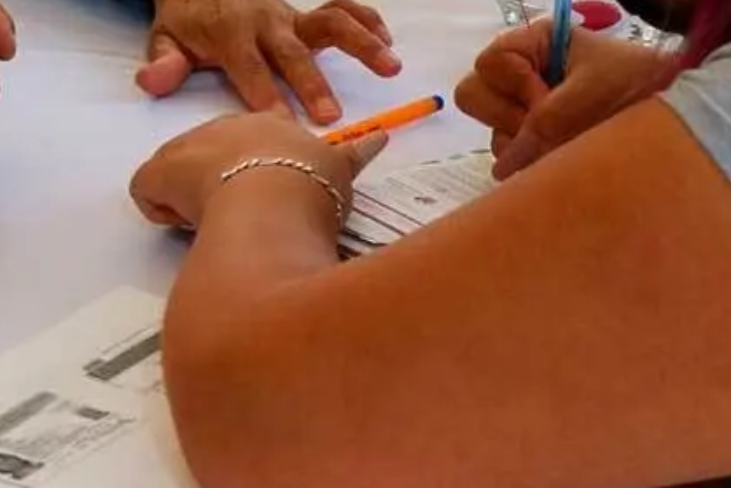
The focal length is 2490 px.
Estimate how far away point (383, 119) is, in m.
1.581
